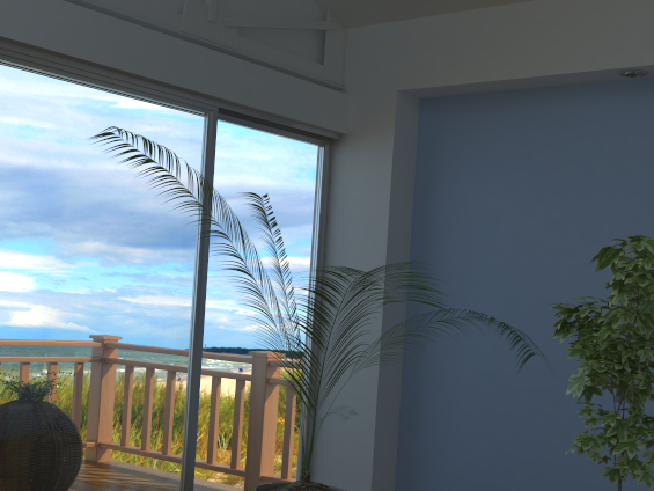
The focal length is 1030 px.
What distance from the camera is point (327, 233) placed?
5.38 meters

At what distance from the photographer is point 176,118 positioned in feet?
15.0

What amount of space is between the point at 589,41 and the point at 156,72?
1.87 m

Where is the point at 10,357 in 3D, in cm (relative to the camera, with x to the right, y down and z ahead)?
(-120, 43, 393)

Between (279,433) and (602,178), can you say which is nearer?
(602,178)

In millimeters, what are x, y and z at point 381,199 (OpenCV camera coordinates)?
(274, -228, 5172)

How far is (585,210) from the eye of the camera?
4.66m

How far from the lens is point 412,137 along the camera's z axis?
5.28 metres

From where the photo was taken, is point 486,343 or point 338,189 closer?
point 486,343

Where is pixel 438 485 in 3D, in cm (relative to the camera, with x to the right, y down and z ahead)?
(55, 119, 503)

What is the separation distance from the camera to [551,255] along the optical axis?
4753mm

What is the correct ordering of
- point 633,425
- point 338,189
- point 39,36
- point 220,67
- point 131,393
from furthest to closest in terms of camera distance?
point 338,189 > point 220,67 > point 131,393 > point 39,36 > point 633,425

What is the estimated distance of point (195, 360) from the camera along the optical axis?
4.63 m

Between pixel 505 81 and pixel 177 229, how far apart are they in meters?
1.66

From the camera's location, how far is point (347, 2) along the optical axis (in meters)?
5.20

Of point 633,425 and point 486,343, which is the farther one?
point 486,343

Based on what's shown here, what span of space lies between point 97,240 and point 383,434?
5.89 feet

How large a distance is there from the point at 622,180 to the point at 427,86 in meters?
1.07

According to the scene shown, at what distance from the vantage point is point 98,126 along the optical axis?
4.24m

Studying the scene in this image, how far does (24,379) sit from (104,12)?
1507 mm

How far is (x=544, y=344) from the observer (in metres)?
4.73

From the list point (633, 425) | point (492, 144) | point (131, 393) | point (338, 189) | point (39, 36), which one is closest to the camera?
point (633, 425)

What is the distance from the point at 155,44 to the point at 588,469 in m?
2.64
